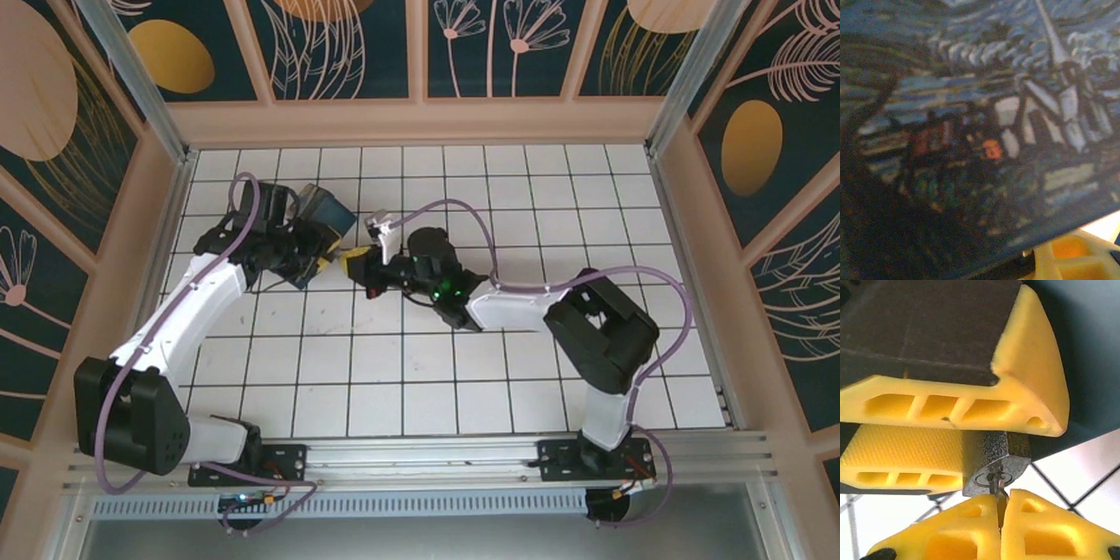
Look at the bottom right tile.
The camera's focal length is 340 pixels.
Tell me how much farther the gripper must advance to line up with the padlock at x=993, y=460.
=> 0.8 cm
